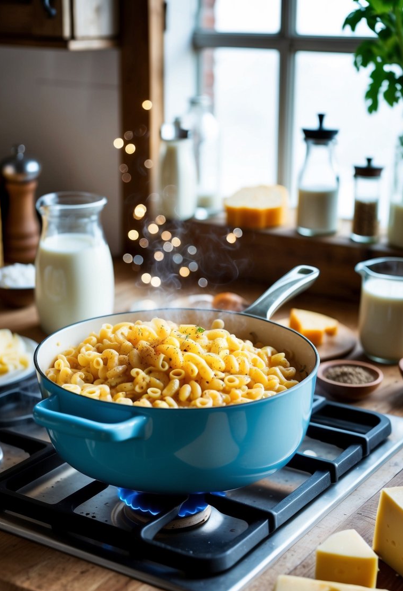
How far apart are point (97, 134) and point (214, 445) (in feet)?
4.65

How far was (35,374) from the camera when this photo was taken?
1.43 metres

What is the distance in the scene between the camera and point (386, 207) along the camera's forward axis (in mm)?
2004

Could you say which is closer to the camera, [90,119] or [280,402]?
[280,402]

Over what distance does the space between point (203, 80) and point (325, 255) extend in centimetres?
64

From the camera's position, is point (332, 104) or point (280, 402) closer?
point (280, 402)

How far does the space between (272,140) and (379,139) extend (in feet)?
0.97

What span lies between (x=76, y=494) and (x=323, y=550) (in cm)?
33

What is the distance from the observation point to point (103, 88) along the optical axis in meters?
2.07

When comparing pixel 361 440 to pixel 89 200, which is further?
pixel 89 200

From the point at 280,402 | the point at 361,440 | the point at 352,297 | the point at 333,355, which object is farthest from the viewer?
the point at 352,297

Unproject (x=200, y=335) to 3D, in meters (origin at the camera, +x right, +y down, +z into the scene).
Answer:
(0.00, 0.05, 1.04)

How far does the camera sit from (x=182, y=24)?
205 centimetres

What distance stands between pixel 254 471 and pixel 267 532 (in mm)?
77

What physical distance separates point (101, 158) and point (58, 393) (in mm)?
1313

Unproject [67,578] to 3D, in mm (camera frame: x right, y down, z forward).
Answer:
(-146, 310, 871)

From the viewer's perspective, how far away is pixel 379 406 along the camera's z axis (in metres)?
1.33

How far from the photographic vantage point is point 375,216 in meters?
1.78

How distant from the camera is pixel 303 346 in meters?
1.05

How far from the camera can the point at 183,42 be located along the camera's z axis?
207 centimetres

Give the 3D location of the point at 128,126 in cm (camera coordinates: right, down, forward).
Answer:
(-19, -44, 205)

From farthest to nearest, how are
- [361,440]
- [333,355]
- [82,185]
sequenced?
[82,185] > [333,355] > [361,440]

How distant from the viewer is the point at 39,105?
7.31 feet
